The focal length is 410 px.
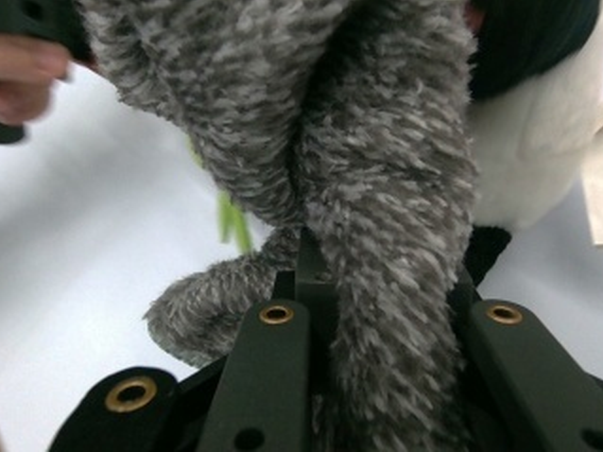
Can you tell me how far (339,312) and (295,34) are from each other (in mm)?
50

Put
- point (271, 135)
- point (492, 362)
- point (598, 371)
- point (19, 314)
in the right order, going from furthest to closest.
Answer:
point (19, 314) → point (598, 371) → point (271, 135) → point (492, 362)

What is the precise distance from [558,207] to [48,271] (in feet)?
1.123

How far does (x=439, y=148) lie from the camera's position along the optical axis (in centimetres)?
7.4

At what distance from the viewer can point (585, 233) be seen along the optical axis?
0.583 ft

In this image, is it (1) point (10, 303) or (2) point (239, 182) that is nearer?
(2) point (239, 182)

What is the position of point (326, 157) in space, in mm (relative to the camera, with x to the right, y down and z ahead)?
(5, -14, 82)

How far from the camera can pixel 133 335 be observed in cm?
26.3

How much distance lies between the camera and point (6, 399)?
28.8 centimetres

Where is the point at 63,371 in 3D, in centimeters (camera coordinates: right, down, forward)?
(-15.3, 9.4, 27.7)

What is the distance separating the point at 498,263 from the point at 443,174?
0.135 meters

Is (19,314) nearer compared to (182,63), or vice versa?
(182,63)

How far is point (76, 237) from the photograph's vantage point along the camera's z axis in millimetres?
323

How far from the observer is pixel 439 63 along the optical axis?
0.073 m

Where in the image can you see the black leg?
(537, 34)

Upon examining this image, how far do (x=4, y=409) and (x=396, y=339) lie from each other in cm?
32.0

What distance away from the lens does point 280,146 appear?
0.283 feet

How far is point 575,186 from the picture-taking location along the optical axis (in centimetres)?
18.7
